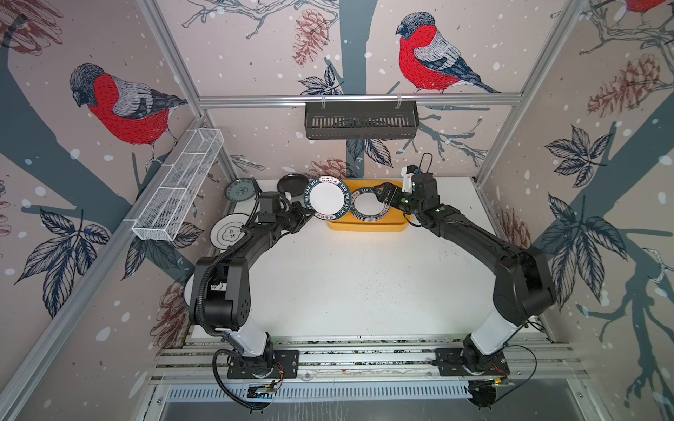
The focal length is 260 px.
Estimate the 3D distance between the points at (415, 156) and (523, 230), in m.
0.518
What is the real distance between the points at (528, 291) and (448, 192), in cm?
77.2
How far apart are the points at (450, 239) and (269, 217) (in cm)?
48.7
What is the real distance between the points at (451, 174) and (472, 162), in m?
0.105
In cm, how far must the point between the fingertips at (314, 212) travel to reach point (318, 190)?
9.0
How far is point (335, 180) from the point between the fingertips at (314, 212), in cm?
15.3
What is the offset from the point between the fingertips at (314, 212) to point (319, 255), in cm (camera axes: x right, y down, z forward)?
1.3, 17.0, 5.7
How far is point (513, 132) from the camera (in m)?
1.028
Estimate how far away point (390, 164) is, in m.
1.215
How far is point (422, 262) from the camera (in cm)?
95.6
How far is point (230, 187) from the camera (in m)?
1.202
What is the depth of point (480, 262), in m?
0.553
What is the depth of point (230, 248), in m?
0.521
